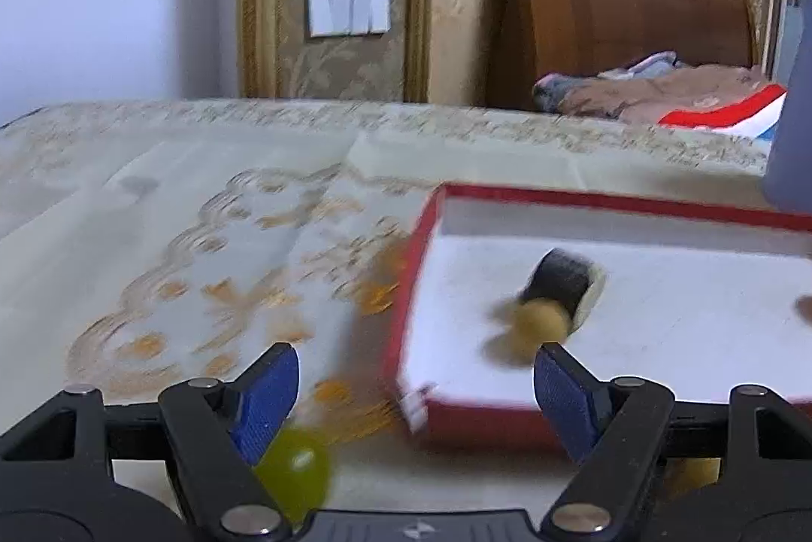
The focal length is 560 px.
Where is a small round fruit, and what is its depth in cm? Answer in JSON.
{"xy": [541, 321], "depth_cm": 25.3}
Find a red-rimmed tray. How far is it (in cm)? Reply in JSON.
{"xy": [708, 303], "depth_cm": 30.1}
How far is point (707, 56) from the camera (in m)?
1.915
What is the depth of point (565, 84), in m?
1.228
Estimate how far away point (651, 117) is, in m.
1.075
